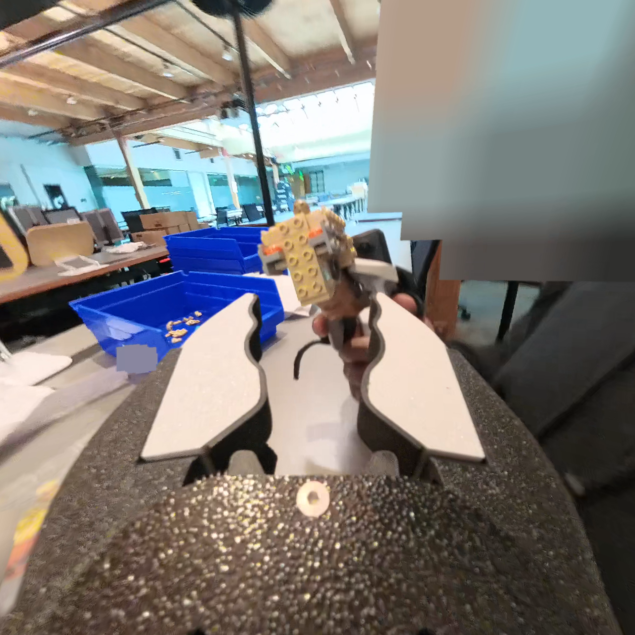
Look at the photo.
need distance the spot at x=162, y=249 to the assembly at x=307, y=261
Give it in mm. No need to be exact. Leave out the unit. 2455
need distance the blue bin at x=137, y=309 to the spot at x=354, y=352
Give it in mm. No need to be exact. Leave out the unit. 497
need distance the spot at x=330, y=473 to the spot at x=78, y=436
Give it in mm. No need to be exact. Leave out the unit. 297
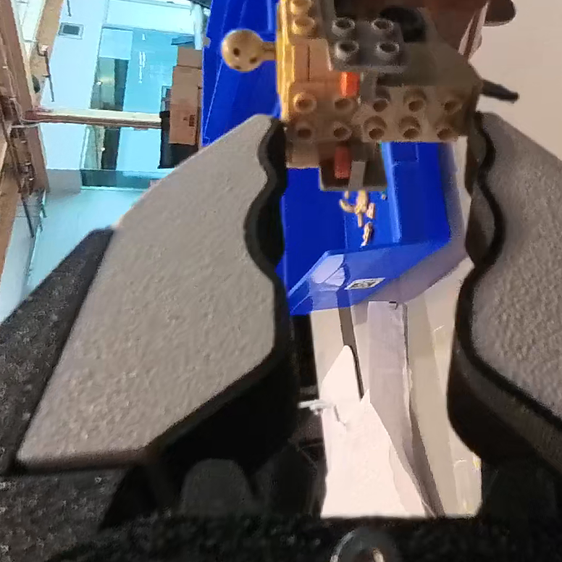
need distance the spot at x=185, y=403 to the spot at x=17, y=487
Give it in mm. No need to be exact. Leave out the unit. 17
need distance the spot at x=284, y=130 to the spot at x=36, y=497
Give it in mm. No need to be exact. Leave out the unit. 80
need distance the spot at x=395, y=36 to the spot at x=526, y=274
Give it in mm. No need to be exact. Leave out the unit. 60
